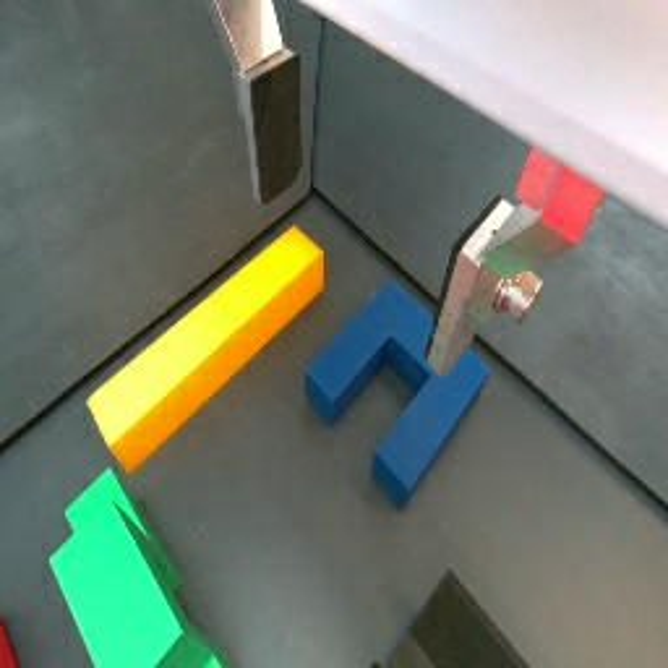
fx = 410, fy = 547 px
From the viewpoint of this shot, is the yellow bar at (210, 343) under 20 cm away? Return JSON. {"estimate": false}
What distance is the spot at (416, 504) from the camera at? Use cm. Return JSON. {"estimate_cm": 29.1}
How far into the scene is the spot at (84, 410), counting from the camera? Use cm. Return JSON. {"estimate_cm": 32.5}
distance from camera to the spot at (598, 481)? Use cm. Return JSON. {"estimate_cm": 29.8}
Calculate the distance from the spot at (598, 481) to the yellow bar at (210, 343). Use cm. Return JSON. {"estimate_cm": 29.9}
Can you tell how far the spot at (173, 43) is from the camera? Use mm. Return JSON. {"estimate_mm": 354}
